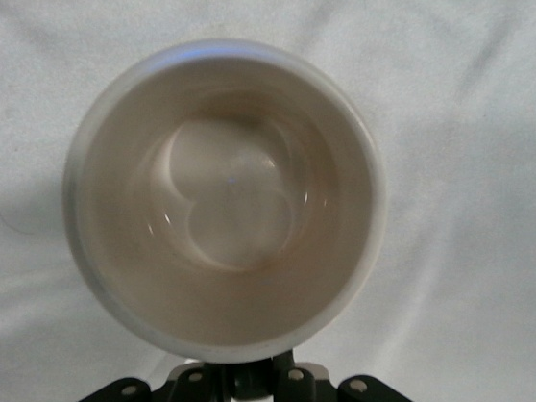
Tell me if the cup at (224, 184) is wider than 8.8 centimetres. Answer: yes
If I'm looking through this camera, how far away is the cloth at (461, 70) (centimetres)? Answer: around 18.8 centimetres
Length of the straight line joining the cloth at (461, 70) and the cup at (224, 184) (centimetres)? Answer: around 13.4 centimetres
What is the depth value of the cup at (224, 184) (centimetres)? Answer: around 18.7 centimetres
